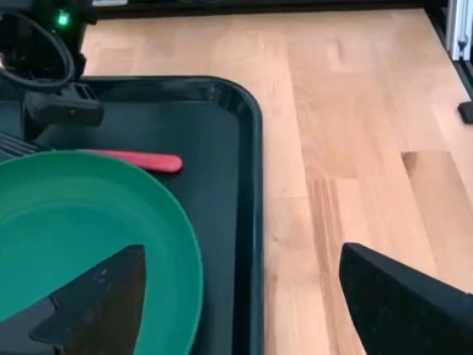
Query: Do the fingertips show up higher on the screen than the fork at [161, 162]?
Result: No.
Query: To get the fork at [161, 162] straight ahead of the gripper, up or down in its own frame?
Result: In gripper coordinates, the vertical direction toward the fork at [161, 162] is down.
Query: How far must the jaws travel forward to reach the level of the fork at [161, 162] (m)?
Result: I'd say 0.271 meters.
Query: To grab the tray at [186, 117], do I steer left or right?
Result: The tray at [186, 117]? left.
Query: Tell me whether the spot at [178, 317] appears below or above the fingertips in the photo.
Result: The spot at [178, 317] appears below the fingertips in the photo.
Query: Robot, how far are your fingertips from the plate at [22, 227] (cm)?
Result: It's 29.6 centimeters.
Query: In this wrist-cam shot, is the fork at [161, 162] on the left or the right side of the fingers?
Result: Hmm, left.
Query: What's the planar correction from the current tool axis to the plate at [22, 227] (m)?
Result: Move 0.174 meters to the left and 0.090 meters down.
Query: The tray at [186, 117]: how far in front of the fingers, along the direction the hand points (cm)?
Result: 33.3 centimeters along the approach axis.
